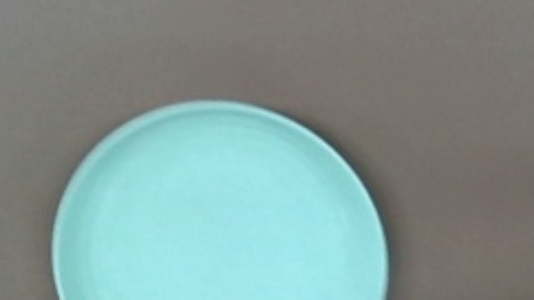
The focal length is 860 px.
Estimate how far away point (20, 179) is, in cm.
52.2
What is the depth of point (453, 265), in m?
0.528
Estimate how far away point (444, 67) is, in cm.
49.6
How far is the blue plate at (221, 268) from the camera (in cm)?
51.4
